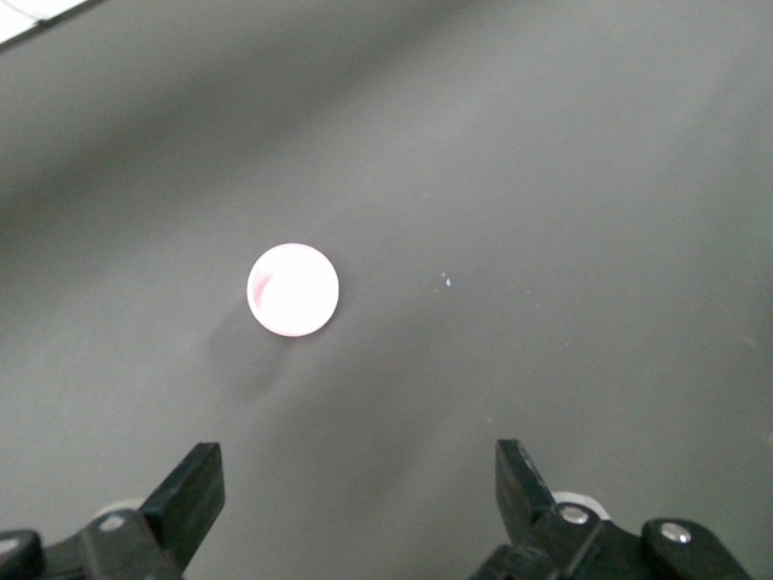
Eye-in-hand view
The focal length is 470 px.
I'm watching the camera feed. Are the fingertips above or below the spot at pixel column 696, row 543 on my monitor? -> above
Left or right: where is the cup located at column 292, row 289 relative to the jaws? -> left
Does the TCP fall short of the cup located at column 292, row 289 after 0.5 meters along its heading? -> no
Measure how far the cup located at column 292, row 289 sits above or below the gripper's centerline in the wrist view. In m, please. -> 0.044 meters up
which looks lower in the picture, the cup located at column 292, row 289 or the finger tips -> the finger tips
